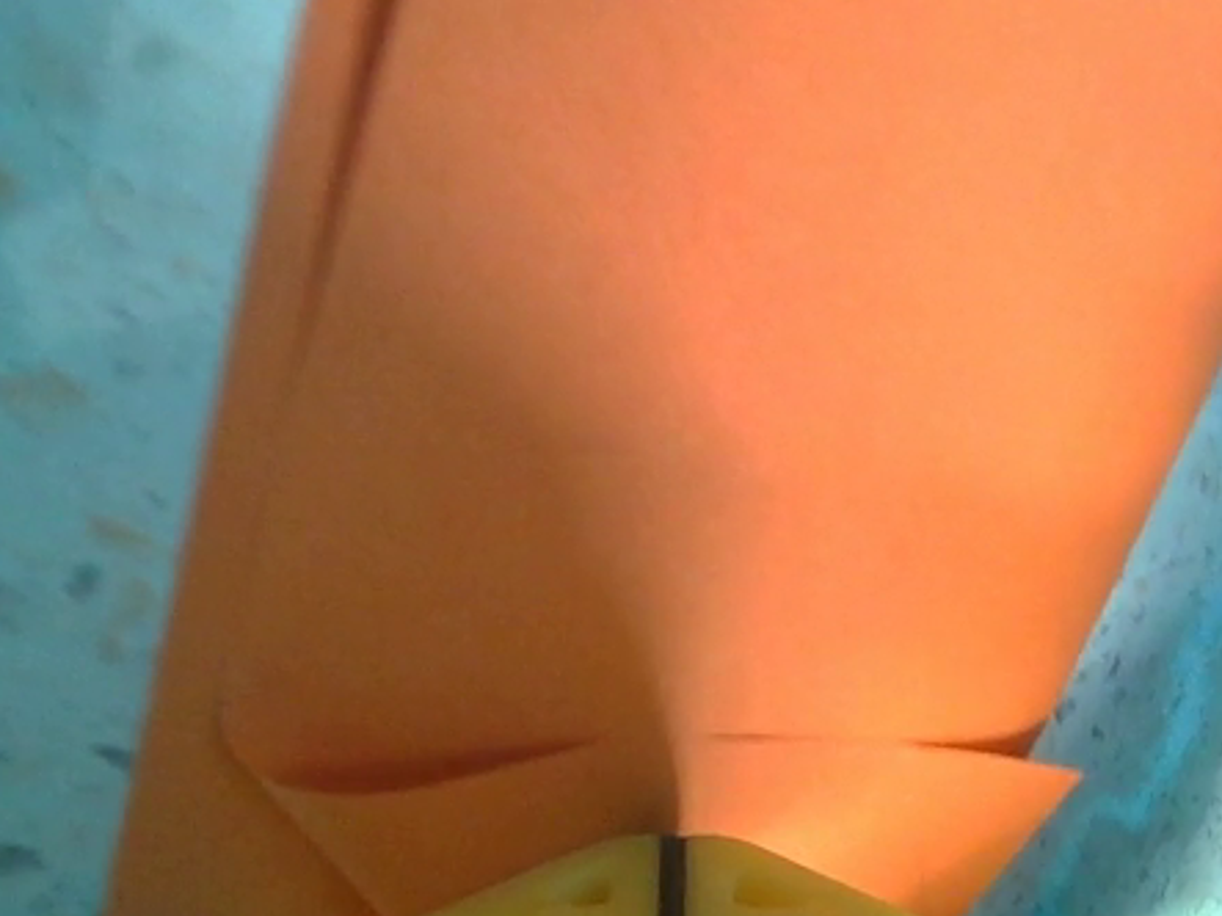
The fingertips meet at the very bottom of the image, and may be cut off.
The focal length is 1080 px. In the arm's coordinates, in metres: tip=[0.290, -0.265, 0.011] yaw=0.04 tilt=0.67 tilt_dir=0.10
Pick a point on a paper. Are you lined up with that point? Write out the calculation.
Paper: pixel (743, 335)
Where the gripper would land if lowered vertically: (654, 873)
Error right in the image ≈ 0.008 m
Error up in the image ≈ 0.049 m
Image right, in the arm's axes = (cos(yaw), sin(yaw)) = (cos(0.04), sin(0.04)) = (0.999, 0.040)
Image up, in the arm's axes = (-sin(yaw), cos(yaw)) = (-0.040, 0.999)
Move = error right × image right + error up × image up = 0.008 × (0.999, 0.040) + 0.049 × (-0.040, 0.999) = (0.006, 0.049) m
Target = tip + move = (0.290, -0.265) + (0.006, 0.049) = (0.296, -0.216) m
Length of the move = √(0.006² + 0.049²) = 0.049 m
Lined up (within 0.02 m)? 0.049 ≥ 0.02, so no
